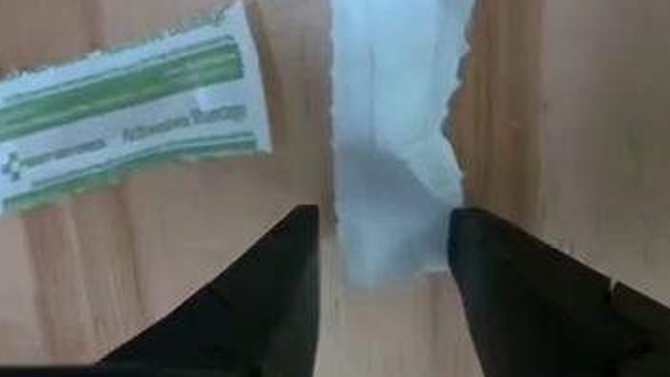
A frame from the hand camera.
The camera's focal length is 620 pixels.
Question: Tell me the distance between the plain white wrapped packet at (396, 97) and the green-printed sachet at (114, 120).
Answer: 48 mm.

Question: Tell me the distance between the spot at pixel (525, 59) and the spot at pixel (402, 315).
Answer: 51 mm.

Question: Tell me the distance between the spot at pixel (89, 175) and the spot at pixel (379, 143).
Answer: 52 mm.

